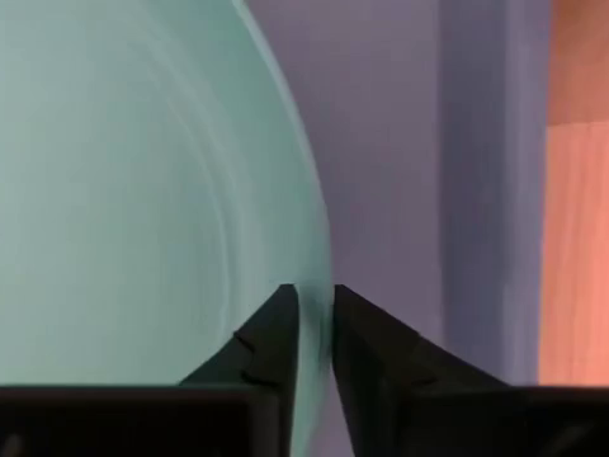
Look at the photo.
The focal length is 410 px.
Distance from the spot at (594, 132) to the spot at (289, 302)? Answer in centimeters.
~11.1cm

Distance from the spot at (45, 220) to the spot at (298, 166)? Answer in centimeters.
~8.8cm

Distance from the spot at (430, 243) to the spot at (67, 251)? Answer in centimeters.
~12.2cm

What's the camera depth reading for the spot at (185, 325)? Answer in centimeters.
~13.7cm

